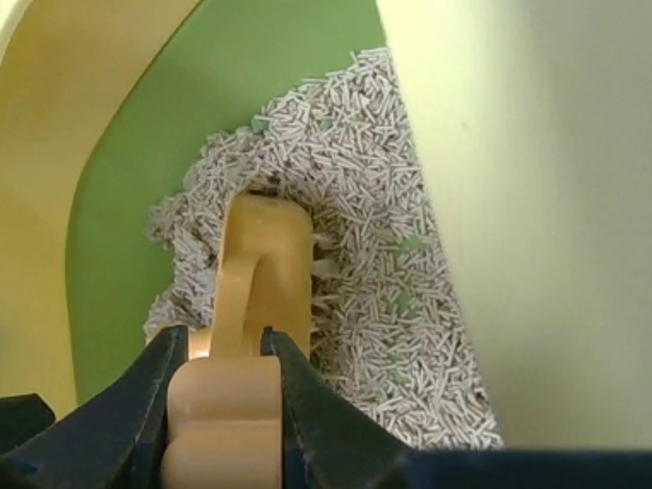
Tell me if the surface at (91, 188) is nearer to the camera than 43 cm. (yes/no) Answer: yes
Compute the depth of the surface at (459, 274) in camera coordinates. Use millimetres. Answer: 71 mm
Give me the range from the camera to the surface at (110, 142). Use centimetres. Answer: 27 cm
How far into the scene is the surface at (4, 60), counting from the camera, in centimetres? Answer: 18 cm
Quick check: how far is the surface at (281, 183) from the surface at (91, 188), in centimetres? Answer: 9 cm
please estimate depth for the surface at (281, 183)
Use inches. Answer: 11 in
